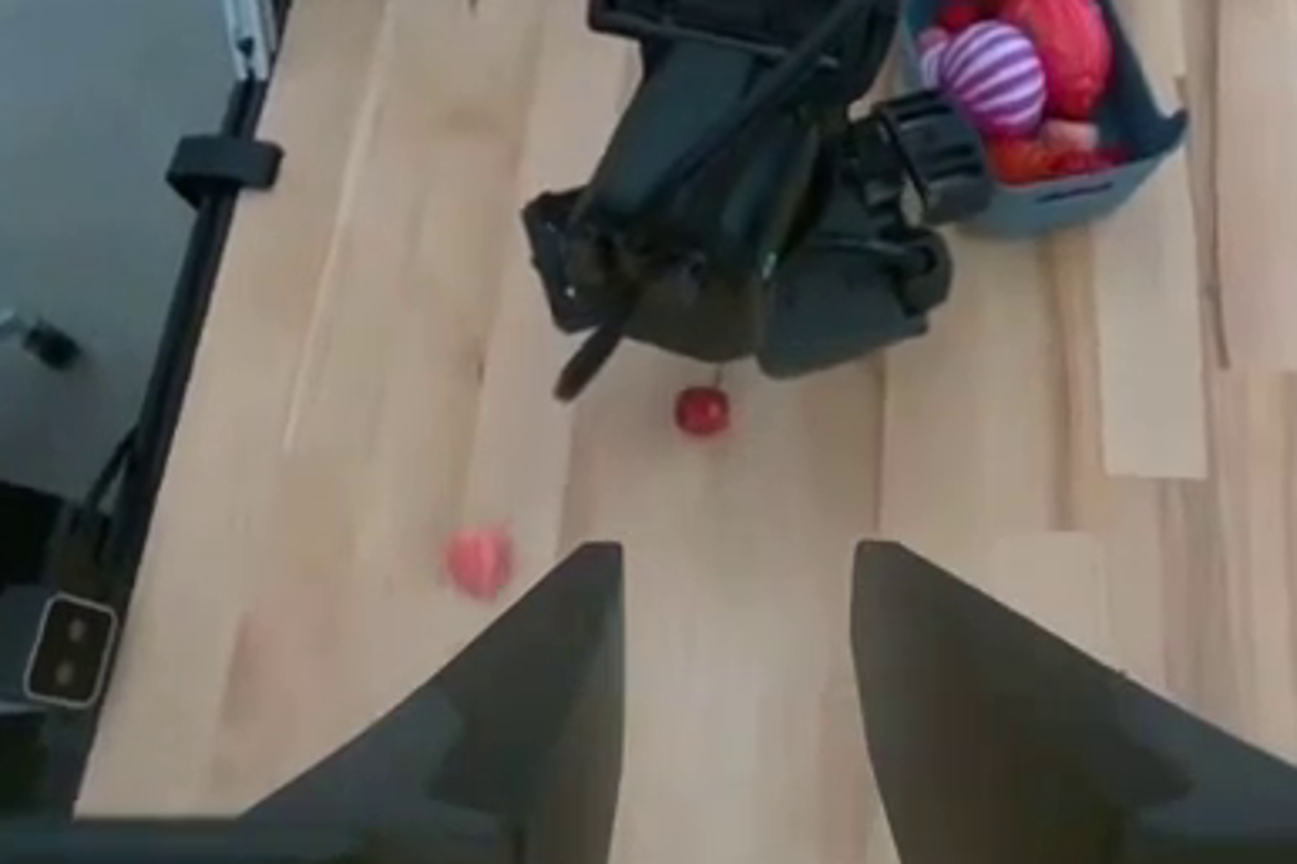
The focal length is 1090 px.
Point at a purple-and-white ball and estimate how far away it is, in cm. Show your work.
Location: (989, 75)
Endpoints: (960, 35), (1039, 122)
Span in pixels = sqrt((1039 - 960)^2 + (122 - 35)^2) = 118 px
Real span: about 5.2 cm
Distance from the camera = focal length * real span / span in pixels = 1090 * 5.2 / 118 = 48.0 cm
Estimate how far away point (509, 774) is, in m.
0.061
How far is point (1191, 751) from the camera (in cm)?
6.4
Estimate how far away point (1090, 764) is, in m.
0.063
